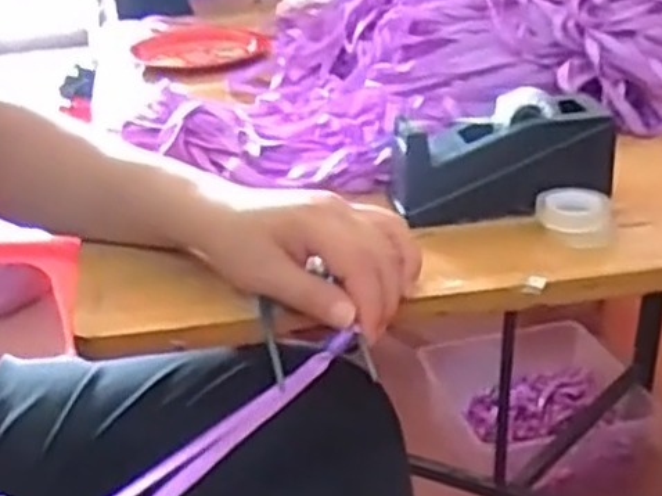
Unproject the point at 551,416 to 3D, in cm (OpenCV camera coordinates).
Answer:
(34.0, 25.9, 143.7)

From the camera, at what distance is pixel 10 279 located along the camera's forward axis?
6.902ft

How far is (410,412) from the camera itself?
1365 millimetres

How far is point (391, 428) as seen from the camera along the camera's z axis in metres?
0.662

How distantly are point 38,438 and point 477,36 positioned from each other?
1.600 feet

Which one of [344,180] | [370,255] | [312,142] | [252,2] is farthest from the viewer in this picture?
[252,2]

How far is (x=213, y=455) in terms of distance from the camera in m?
0.542

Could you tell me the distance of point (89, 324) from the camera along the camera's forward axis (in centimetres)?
53.7

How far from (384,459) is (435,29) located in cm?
38.6

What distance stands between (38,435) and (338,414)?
20.6cm

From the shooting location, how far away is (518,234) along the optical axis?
632 millimetres

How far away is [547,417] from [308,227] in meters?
0.996

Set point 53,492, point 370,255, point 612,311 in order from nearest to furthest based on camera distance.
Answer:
point 370,255, point 53,492, point 612,311

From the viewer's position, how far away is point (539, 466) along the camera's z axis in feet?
4.118

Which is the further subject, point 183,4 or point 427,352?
point 427,352

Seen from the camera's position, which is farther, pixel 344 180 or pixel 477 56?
pixel 477 56

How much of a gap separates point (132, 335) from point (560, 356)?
114.1 centimetres

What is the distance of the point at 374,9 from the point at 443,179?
331 mm

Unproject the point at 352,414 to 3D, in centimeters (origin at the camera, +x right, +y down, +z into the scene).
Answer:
(1.5, 11.7, 64.6)

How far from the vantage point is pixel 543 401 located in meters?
1.474

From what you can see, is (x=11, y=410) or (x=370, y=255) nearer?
(x=370, y=255)

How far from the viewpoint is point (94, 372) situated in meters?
0.653

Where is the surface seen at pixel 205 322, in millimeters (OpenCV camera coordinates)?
(-75, 45, 554)
